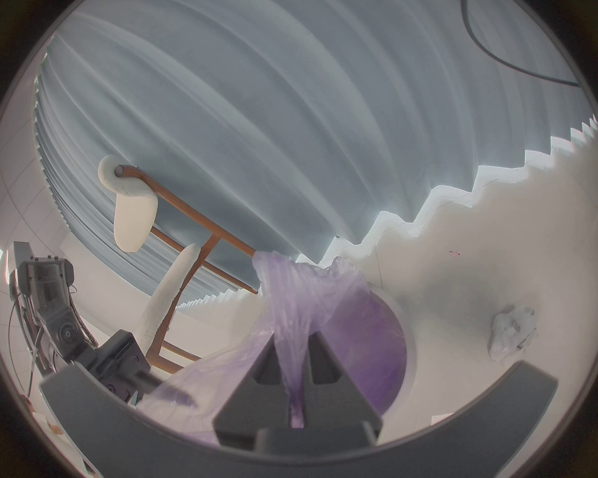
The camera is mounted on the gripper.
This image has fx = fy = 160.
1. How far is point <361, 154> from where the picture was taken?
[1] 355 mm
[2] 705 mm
1
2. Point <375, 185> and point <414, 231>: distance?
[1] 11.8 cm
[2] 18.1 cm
2
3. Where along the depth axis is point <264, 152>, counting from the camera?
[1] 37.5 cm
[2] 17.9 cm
1
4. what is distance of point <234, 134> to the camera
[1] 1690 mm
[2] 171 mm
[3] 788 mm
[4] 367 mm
4
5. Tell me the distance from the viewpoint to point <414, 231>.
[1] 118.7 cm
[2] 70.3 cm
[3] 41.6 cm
3
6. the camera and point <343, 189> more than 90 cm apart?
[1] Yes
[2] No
2
